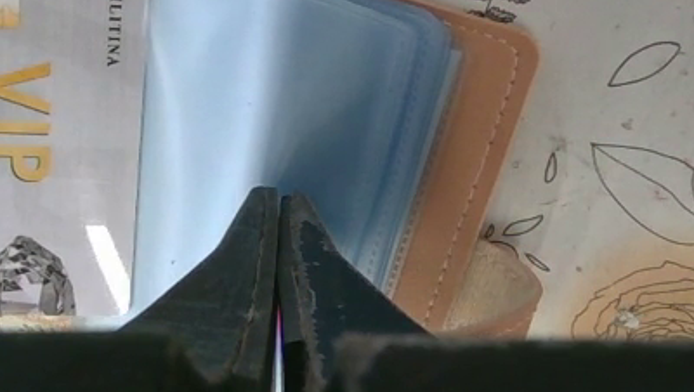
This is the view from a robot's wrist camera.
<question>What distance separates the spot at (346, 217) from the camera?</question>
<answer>It's roughly 14.8 cm from the lens.</answer>
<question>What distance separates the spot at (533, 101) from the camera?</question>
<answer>It's roughly 13.8 cm from the lens.</answer>
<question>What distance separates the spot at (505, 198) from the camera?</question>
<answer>It's roughly 14.7 cm from the lens.</answer>
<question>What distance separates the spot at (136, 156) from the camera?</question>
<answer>It's roughly 14.9 cm from the lens.</answer>
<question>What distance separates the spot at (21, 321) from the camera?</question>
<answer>It's roughly 16.3 cm from the lens.</answer>
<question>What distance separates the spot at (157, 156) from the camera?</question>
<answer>It's roughly 14.9 cm from the lens.</answer>
